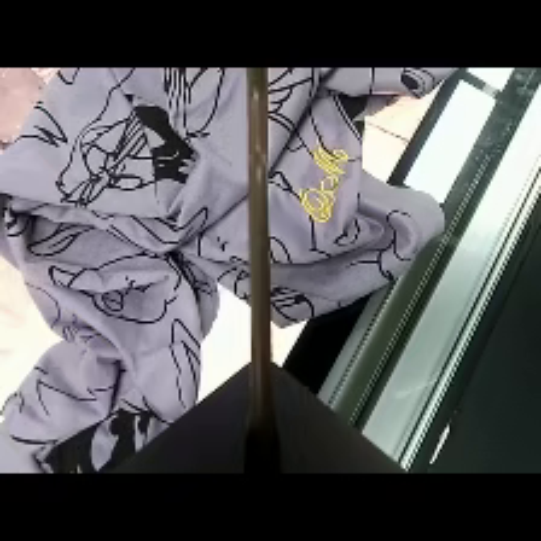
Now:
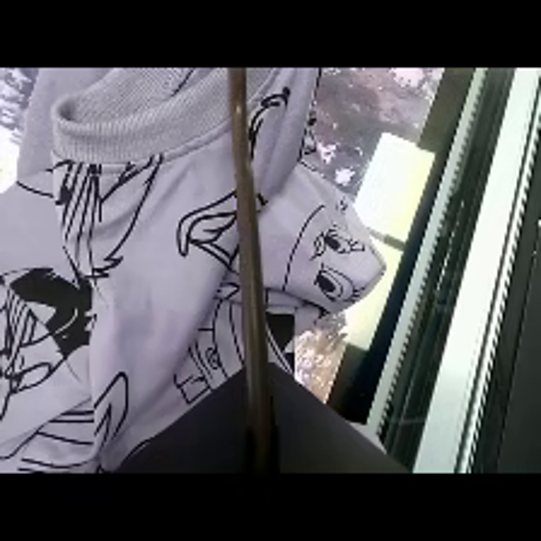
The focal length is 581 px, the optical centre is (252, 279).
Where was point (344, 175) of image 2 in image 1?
out of view
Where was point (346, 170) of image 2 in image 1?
out of view
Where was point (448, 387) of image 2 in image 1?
[512, 158]
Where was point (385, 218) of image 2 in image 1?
out of view
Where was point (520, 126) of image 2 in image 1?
out of view
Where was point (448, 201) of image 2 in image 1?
out of view
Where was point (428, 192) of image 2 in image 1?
out of view
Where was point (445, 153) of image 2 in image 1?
out of view
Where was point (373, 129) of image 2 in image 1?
out of view
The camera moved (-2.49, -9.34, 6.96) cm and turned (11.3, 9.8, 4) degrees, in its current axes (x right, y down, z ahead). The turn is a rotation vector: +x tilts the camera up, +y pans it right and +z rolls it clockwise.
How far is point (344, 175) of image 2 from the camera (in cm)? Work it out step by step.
Same point in image 1: out of view, so can't triangulate
Estimated depth: about 51.0 cm
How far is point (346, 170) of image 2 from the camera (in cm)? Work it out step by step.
Same point in image 1: out of view, so can't triangulate
Estimated depth: about 51.3 cm
